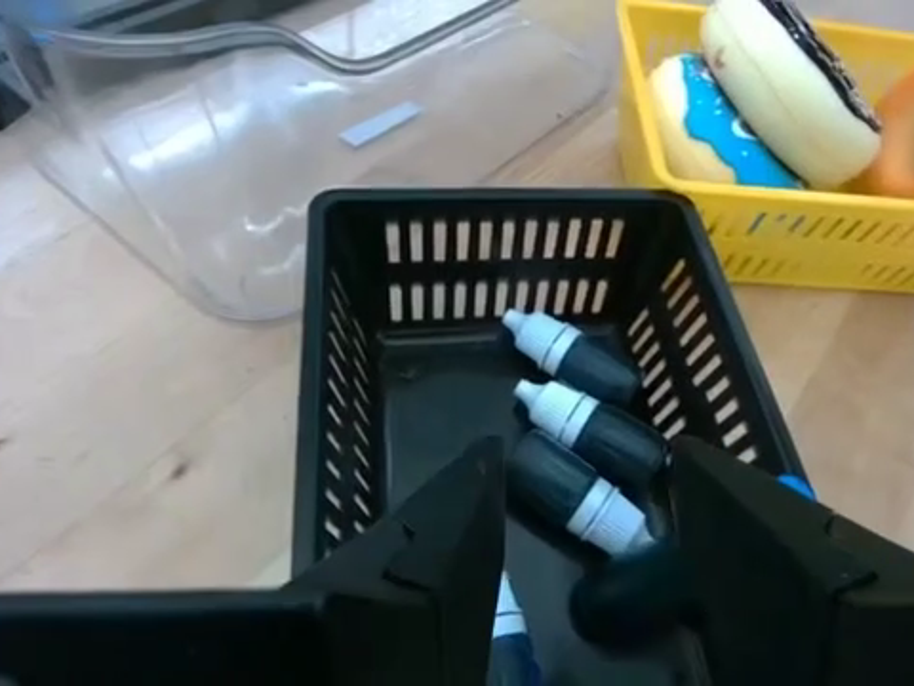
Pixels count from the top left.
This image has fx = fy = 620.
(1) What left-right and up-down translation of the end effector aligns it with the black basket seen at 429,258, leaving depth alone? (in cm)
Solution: Needs 4.1 centimeters left and 1.8 centimeters up to point at the black basket seen at 429,258.
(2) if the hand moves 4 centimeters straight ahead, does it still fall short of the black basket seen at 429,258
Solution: Yes
